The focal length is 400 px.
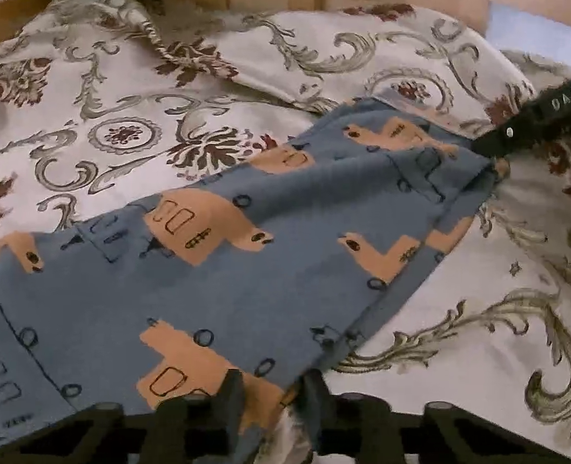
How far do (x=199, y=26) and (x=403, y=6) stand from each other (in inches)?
11.91

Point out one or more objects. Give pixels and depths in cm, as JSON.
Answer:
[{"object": "pants", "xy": [182, 298], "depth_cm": 19.6}]

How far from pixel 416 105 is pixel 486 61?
93 millimetres

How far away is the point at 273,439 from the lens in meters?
0.137

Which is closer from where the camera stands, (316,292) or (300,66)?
(316,292)

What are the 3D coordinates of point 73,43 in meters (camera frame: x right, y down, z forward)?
(-0.318, -0.301, 0.504)

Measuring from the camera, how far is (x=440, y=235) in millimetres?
239

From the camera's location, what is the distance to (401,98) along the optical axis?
361mm

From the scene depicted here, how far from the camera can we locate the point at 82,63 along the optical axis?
1.517 feet

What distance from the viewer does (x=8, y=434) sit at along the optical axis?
0.124m

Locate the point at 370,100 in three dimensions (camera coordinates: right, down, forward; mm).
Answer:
(80, -125, 357)

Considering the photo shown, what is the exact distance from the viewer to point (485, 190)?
0.271 metres

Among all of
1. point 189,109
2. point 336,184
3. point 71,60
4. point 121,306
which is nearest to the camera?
point 121,306

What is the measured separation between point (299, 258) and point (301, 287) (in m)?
0.020

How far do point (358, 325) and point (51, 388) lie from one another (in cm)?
15.0

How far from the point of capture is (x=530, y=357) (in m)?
0.165

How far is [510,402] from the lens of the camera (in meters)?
0.148

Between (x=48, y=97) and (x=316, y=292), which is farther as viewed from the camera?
(x=48, y=97)
